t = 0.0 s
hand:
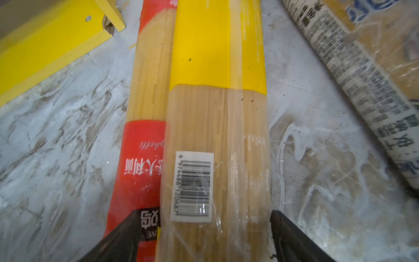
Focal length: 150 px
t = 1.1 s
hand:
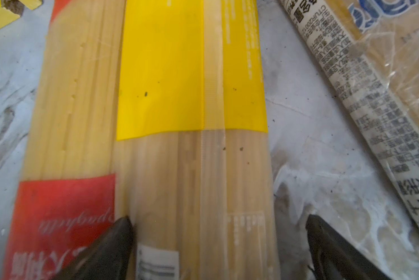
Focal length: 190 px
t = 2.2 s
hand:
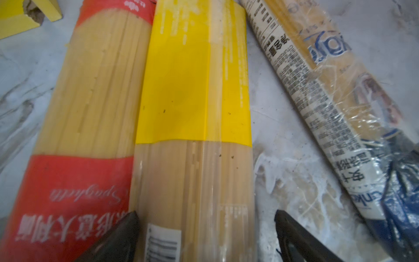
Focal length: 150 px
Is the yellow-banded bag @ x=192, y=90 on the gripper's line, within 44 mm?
no
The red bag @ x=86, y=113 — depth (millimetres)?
97 mm
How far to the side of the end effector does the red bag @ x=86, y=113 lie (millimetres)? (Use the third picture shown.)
left by 78 mm
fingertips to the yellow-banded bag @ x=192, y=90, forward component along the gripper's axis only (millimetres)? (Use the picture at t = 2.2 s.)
43 mm
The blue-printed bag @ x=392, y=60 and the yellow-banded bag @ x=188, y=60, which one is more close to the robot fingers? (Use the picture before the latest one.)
the yellow-banded bag
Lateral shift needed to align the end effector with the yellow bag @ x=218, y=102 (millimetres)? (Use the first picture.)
right by 9 mm
